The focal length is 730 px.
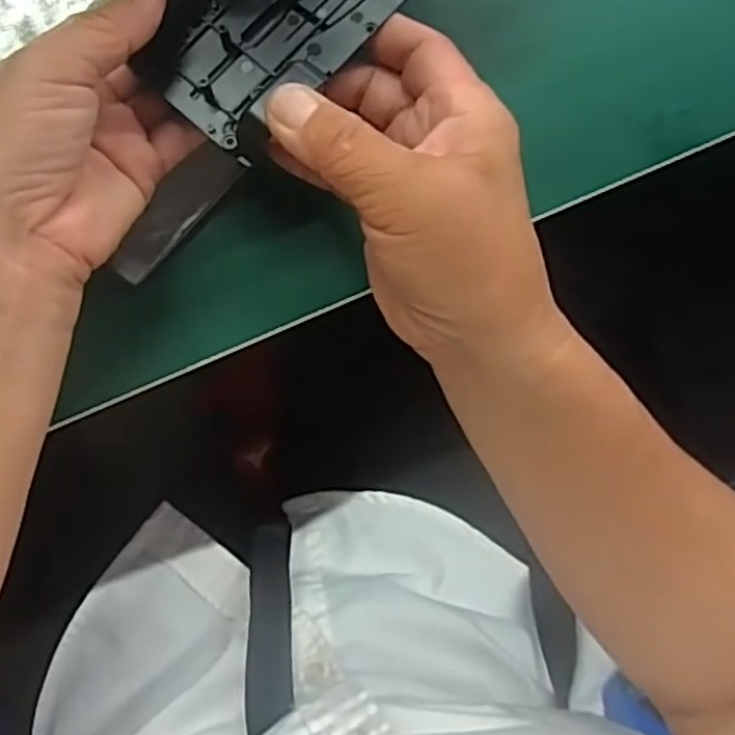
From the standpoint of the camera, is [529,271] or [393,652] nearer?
[529,271]

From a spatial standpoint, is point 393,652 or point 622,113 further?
point 393,652

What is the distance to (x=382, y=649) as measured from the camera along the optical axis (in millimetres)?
441

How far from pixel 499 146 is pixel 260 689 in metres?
0.30

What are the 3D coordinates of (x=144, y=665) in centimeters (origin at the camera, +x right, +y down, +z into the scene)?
(-13.2, 16.7, 44.7)

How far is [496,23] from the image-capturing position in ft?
1.14

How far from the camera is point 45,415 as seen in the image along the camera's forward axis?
0.25 m

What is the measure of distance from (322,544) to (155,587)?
0.377 ft

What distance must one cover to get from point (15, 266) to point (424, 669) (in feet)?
1.06

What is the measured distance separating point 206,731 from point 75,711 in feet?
0.29

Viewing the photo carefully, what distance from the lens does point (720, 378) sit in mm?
1056

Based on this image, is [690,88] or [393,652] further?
[393,652]

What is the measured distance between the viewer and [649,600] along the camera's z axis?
0.32 metres

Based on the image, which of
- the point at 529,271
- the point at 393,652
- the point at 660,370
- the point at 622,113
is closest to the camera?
the point at 529,271

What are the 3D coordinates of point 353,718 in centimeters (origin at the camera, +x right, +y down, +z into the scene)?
(-1.1, 13.8, 33.9)

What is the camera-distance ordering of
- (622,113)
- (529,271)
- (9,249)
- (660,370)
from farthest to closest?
(660,370) → (622,113) → (529,271) → (9,249)

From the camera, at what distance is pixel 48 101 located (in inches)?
8.06

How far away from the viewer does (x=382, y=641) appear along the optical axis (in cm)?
44.4

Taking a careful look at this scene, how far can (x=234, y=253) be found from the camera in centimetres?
31.4

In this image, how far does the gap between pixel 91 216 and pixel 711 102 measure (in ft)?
0.98

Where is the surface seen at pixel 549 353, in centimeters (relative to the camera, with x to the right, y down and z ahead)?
(5.5, -0.8, 24.8)

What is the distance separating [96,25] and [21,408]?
132 mm

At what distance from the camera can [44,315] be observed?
22.7 centimetres
